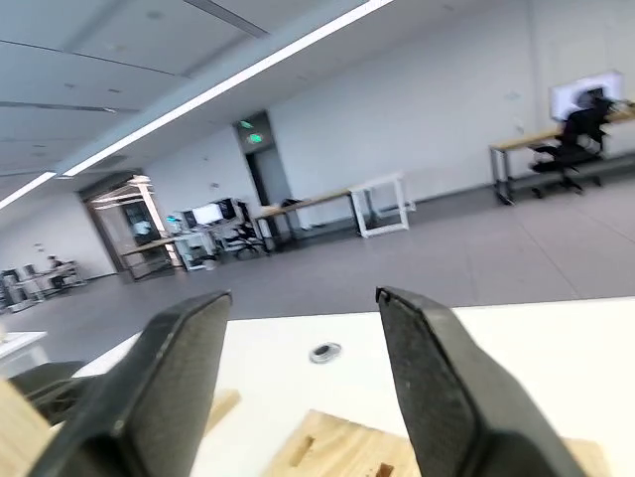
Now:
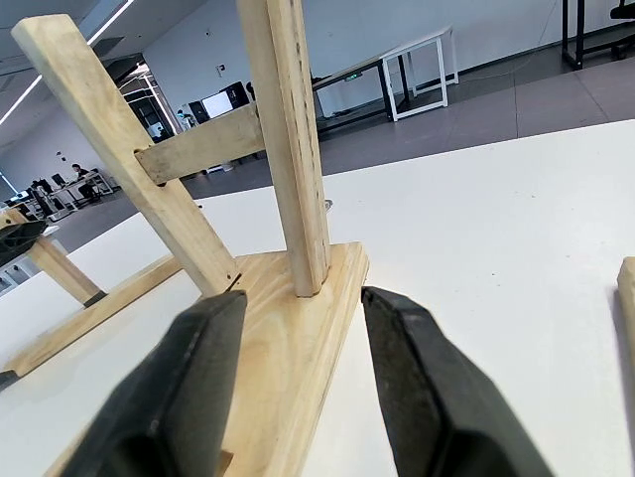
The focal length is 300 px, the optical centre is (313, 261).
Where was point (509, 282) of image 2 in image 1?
hidden
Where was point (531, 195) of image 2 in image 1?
hidden
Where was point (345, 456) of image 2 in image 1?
out of view
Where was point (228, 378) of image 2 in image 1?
on the gripper
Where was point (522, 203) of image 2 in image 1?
hidden
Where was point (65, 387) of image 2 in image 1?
out of view
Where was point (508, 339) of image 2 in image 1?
out of view
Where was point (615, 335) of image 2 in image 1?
out of view
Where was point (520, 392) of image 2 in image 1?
out of view
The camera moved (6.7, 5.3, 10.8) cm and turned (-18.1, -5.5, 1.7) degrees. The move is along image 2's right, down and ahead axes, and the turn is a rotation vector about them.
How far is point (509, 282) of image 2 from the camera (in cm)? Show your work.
Match in image 1: hidden, so can't triangulate
Estimated depth ≈ 18.7 cm
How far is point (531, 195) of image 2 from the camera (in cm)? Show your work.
Match in image 1: hidden, so can't triangulate
Estimated depth ≈ 24.2 cm
